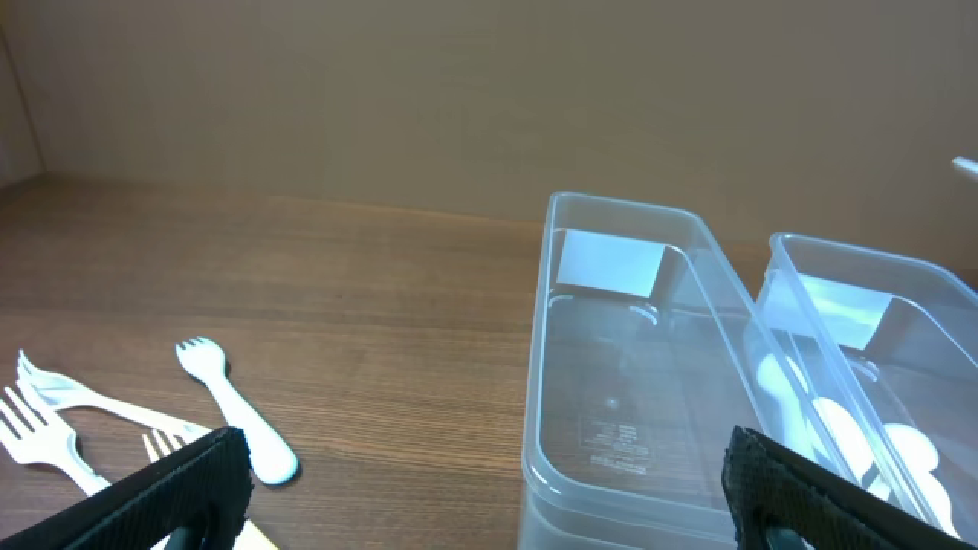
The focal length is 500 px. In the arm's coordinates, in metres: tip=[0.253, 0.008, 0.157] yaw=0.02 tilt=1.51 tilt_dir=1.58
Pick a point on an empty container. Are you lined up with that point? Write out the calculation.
Empty container: pixel (642, 457)
Going straight down, the gripper lands: below the image
Offset right in the image ≈ 0.118 m
Offset up in the image ≈ 0.151 m
Image right, in the arm's axes = (cos(yaw), sin(yaw)) = (cos(0.02), sin(0.02)) = (1.000, 0.020)
Image up, in the arm's axes = (-sin(yaw), cos(yaw)) = (-0.020, 1.000)
Move = offset right × image right + offset up × image up = 0.118 × (1.000, 0.020) + 0.151 × (-0.020, 1.000) = (0.115, 0.153) m
Target = tip + move = (0.253, 0.008) + (0.115, 0.153) = (0.368, 0.161) m
Distance to move = √(0.115² + 0.153²) = 0.191 m
Lined up (within 0.02 m)? 0.191 ≥ 0.02, so no
